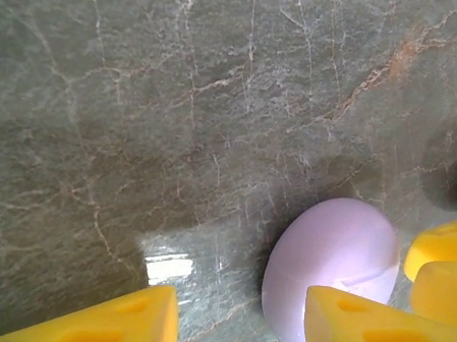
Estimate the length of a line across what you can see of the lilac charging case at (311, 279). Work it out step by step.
Physical span ≈ 4.6 cm
Edges: (264, 311), (391, 226)
Span in the image = sqrt((391 - 264)^2 + (311 - 226)^2) = 153 px
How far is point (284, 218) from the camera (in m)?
0.12
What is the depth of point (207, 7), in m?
0.09
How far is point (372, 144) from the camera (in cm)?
13.4
